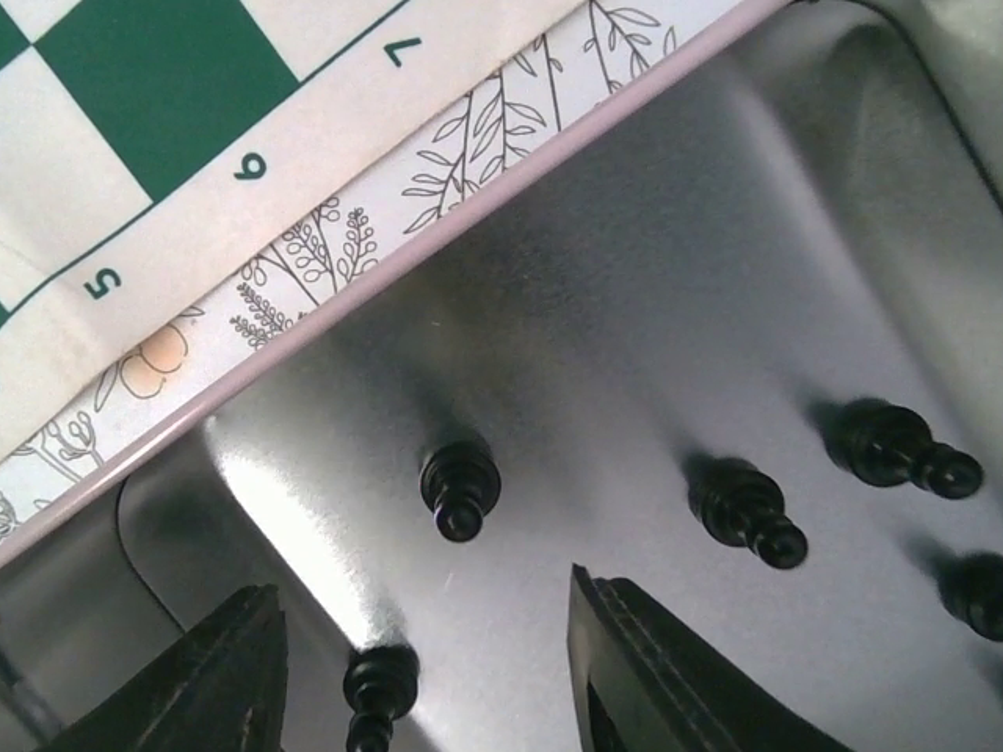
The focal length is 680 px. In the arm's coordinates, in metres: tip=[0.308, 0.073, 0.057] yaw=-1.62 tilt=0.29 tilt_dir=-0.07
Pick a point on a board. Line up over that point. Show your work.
Board: pixel (44, 157)
Where the gripper would land: (443, 527)
Gap right in the image ~ -0.077 m
Gap up in the image ~ 0.073 m
Image right, in the arm's axes = (cos(yaw), sin(yaw)) = (cos(-1.62), sin(-1.62)) = (-0.049, -0.999)
Image up, in the arm's axes = (-sin(yaw), cos(yaw)) = (0.999, -0.049)
Move = gap right * image right + gap up * image up = -0.077 * (-0.049, -0.999) + 0.073 * (0.999, -0.049) = (0.077, 0.073) m
New position = tip + move = (0.308, 0.073) + (0.077, 0.073) = (0.385, 0.146) m
Length of the move = sqrt(0.077**2 + 0.073**2) = 0.106 m
Lined up to begin with (within 0.02 m)? 0.106 >= 0.02, so no
